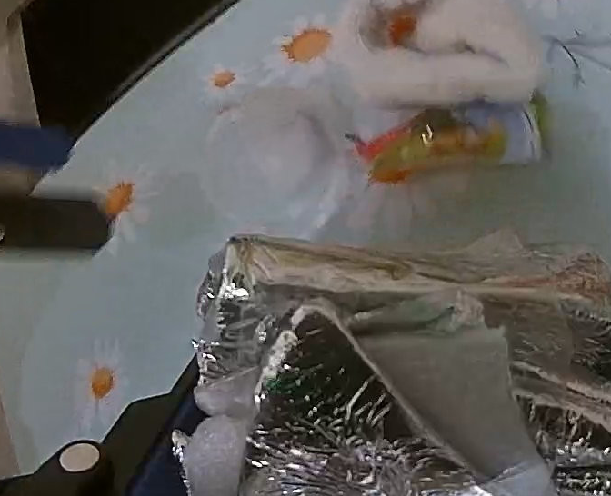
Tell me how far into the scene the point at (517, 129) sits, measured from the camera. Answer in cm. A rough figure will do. 17 cm
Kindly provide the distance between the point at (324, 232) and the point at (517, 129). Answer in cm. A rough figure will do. 9 cm
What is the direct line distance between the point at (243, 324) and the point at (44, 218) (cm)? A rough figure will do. 13 cm
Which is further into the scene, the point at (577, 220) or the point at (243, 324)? the point at (577, 220)
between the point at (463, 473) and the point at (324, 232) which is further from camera the point at (324, 232)
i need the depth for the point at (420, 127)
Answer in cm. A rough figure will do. 18 cm
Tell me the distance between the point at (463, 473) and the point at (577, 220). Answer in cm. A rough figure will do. 14 cm
